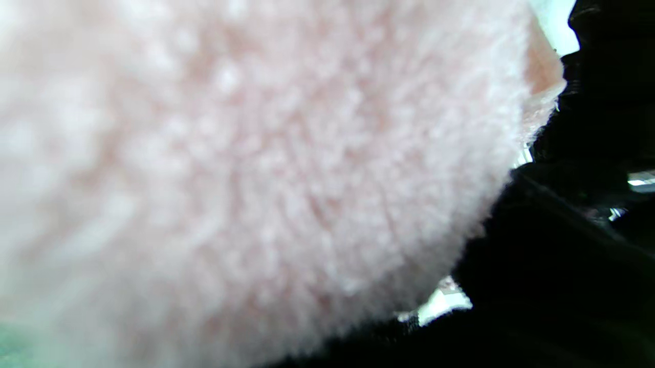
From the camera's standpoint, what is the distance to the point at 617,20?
3.46 inches

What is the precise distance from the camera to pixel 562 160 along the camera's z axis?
4.16 inches

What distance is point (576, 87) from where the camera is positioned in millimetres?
100

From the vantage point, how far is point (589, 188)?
3.81 inches

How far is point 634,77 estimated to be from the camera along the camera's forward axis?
0.090m
